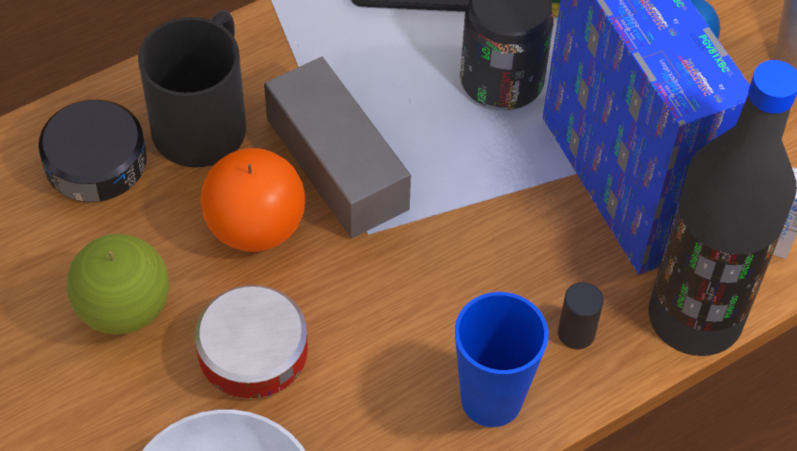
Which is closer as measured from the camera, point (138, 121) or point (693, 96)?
point (693, 96)

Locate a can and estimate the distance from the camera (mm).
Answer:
(92,150), 1334 mm

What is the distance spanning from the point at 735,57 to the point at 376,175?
14.17 inches

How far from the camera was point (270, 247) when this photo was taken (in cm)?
130.0

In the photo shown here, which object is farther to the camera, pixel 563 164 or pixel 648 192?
pixel 563 164

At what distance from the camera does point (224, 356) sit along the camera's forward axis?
1234 millimetres

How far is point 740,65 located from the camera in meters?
1.440

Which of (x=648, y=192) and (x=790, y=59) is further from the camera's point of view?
(x=790, y=59)

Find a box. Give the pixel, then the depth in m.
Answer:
(638, 108), 1.206 m

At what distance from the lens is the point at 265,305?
49.56 inches

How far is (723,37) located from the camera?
145.7 centimetres

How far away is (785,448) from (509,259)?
74.5 cm

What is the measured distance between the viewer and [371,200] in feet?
4.274

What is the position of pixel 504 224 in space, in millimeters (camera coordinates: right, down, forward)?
(86, -1, 1345)

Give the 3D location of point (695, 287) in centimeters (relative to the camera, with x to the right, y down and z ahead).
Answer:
(21.7, 4.5, 120.5)

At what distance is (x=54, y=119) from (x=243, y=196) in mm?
194

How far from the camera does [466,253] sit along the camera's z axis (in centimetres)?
132.9

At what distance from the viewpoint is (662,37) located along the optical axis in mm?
1193

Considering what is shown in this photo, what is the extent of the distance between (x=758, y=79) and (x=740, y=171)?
7.9 cm
